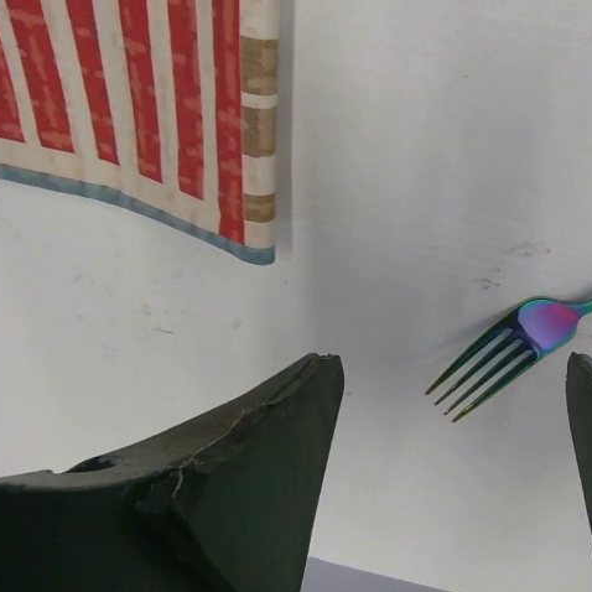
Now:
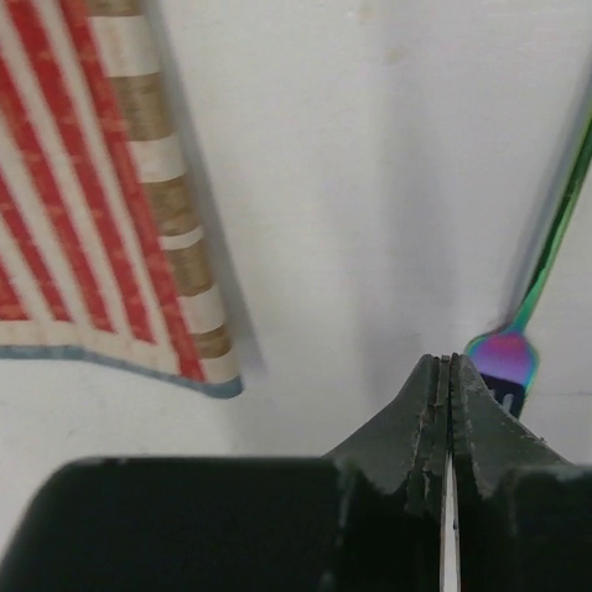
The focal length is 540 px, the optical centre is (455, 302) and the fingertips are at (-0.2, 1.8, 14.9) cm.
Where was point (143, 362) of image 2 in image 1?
[182, 215]
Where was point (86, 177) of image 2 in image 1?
[180, 20]
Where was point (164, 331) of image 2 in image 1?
[215, 187]
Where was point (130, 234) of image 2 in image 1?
[209, 85]
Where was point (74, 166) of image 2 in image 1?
[171, 7]
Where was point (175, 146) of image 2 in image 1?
[279, 9]
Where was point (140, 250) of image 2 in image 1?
[215, 103]
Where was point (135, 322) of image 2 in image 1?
[186, 174]
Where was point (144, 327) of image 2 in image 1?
[194, 180]
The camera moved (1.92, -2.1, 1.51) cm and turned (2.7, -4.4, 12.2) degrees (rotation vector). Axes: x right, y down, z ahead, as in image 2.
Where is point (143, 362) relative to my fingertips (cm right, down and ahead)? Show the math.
In image 1: (182, 215)
Lens distortion: small
Corrected for the turn = (182, 215) rotated by (-2.7, 4.4, -12.2) degrees = (224, 296)
Shift in x = 224 - 143 = 81 px
Pixels from centre = 224 - 455 = -231 px
Depth = (focal length × move right - pixels from centre × move ahead) / shift = (540 × 1.92 - (-231) × 1.51) / 81 = (1036.8 - (-348.81)) / 81 = 1385.61 / 81 = 17.1 cm
Right of the camera ≈ -10.0 cm
Down from the camera ≈ 1.9 cm
From the fingertips = (right, down, depth) - fingertips = (-10.0, 1.9, 17.1) - (-0.2, 1.8, 14.9) = (-9.8, 0.1, 2.2) cm
Between the fingers? no
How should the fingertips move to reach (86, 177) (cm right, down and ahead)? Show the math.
In image 1: (180, 20)
Lens distortion: small
Corrected for the turn = (180, 20) rotated by (-2.7, 4.4, -12.2) degrees = (188, 117)
Shift in x = 188 - 86 = 102 px
Pixels from centre = 188 - 455 = -267 px
Depth = (focal length × move right - pixels from centre × move ahead) / shift = (540 × 1.92 - (-267) × 1.51) / 102 = (1036.8 - (-403.17)) / 102 = 1439.97 / 102 = 14.1 cm
Right of the camera ≈ -9.8 cm
Down from the camera ≈ -3.3 cm
From the fingertips = (right, down, depth) - fingertips = (-9.8, -3.3, 14.1) - (-0.2, 1.8, 14.9) = (-9.6, -5.1, -0.8) cm
Between the fingers? no
